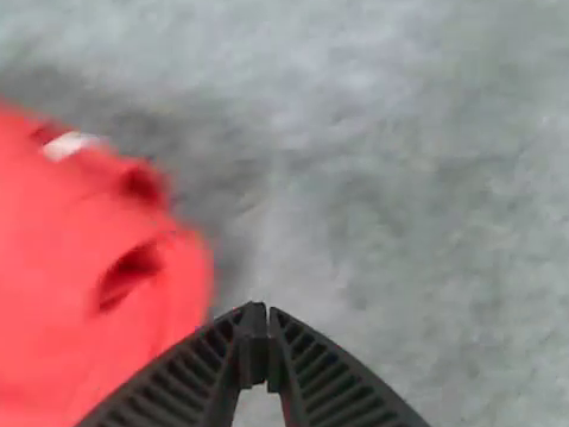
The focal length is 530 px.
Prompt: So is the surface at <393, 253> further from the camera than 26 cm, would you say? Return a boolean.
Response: false

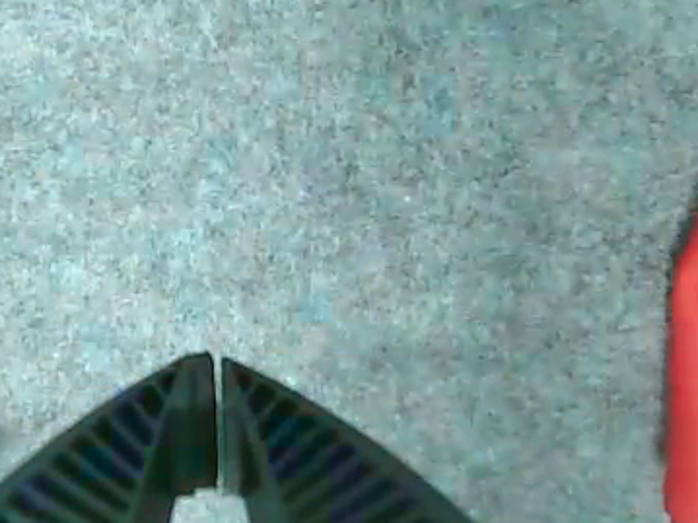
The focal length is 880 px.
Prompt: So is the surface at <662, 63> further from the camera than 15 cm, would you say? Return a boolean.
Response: true

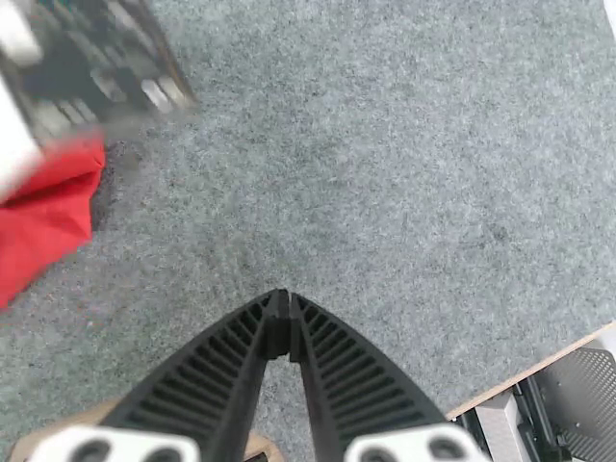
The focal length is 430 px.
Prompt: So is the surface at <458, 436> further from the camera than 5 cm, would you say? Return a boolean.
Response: true

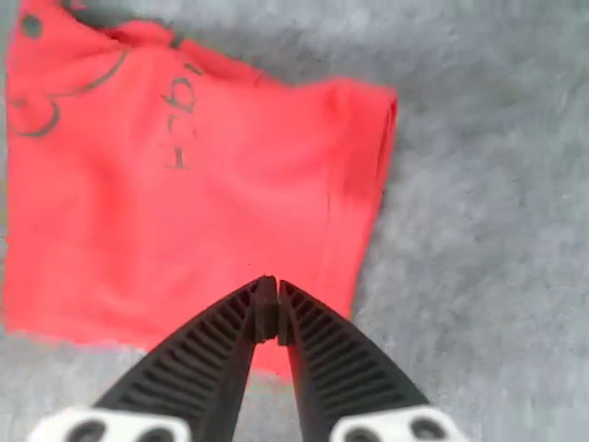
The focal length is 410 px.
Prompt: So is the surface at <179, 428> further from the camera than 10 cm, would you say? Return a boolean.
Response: false

